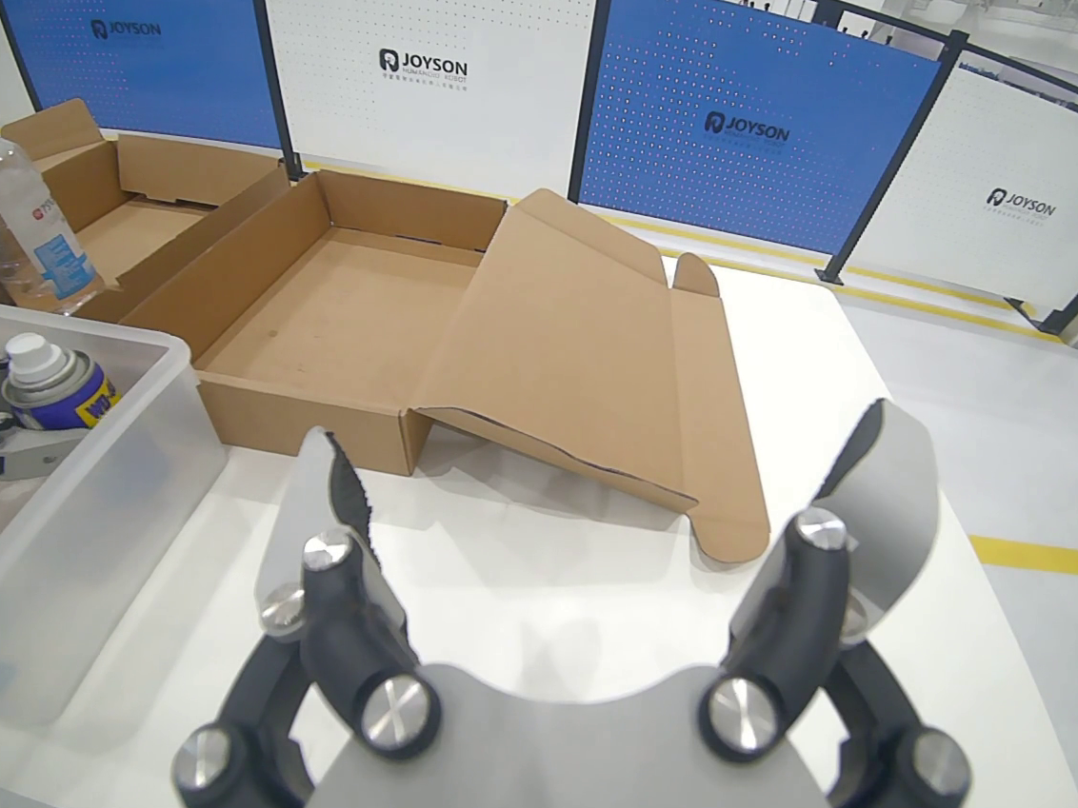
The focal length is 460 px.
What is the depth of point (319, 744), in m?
0.208
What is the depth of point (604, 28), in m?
1.851
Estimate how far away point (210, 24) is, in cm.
190.9
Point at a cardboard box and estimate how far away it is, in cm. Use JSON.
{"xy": [366, 309], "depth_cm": 43.1}
